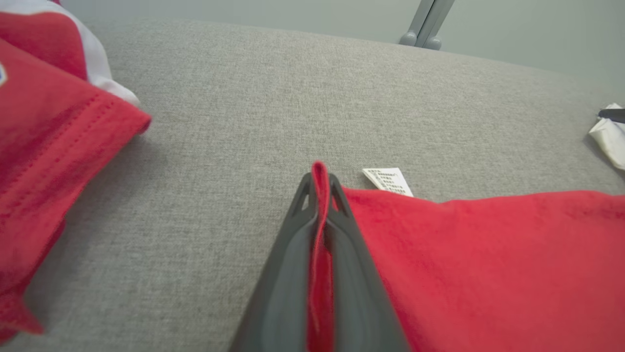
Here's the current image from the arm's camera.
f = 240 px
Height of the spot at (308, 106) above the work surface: 0.0 cm
